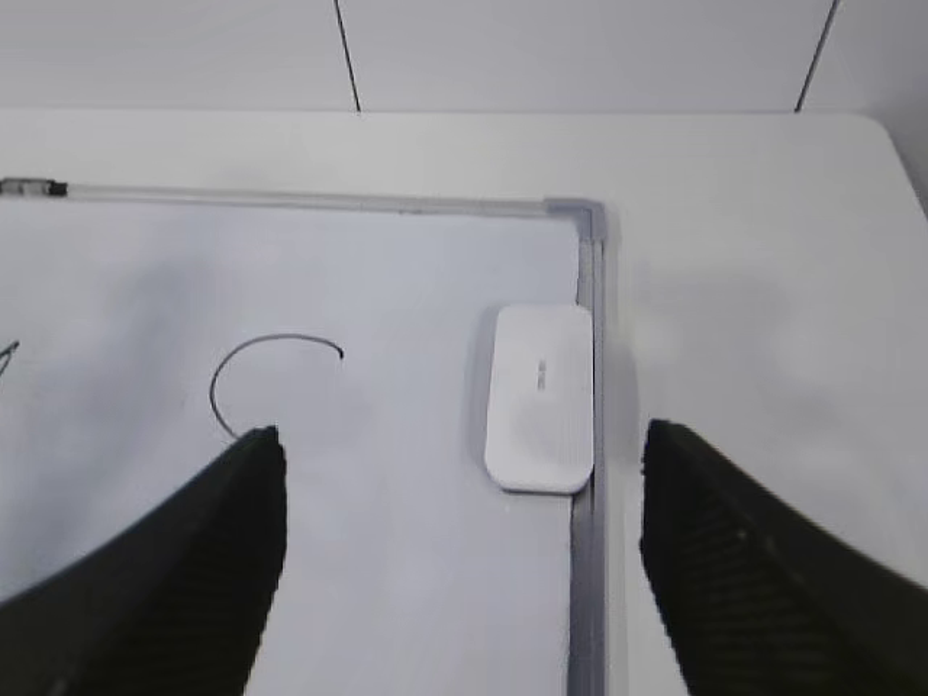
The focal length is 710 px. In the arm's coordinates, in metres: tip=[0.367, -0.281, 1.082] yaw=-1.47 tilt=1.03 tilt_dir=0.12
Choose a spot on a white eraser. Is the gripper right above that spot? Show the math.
White eraser: pixel (540, 409)
Going straight down, the gripper lands: below the image
Error right in the image ≈ 0.046 m
Error up in the image ≈ 0.154 m
Image right, in the arm's axes = (cos(yaw), sin(yaw)) = (cos(-1.47), sin(-1.47)) = (0.101, -0.995)
Image up, in the arm's axes = (-sin(yaw), cos(yaw)) = (0.995, 0.101)
Move = error right × image right + error up × image up = 0.046 × (0.101, -0.995) + 0.154 × (0.995, 0.101) = (0.158, -0.030) m
Goal = tip + move = (0.367, -0.281) + (0.158, -0.030) = (0.525, -0.311) m
Distance to move = √(0.158² + (-0.030)²) = 0.161 m
Lined up (within 0.02 m)? 0.161 ≥ 0.02, so no
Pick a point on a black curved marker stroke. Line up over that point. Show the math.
Black curved marker stroke: pixel (271, 337)
Going straight down, the gripper lands: below the image
Error right in the image ≈ -0.135 m
Error up in the image ≈ 0.232 m
Image right, in the arm's axes = (cos(yaw), sin(yaw)) = (cos(-1.47), sin(-1.47)) = (0.101, -0.995)
Image up, in the arm's axes = (-sin(yaw), cos(yaw)) = (0.995, 0.101)
Move = error right × image right + error up × image up = -0.135 × (0.101, -0.995) + 0.232 × (0.995, 0.101) = (0.217, 0.158) m
Goal = tip + move = (0.367, -0.281) + (0.217, 0.158) = (0.584, -0.123) m
Distance to move = √(0.217² + 0.158²) = 0.268 m
Lined up to begin with (within 0.02 m)? 0.268 ≥ 0.02, so no
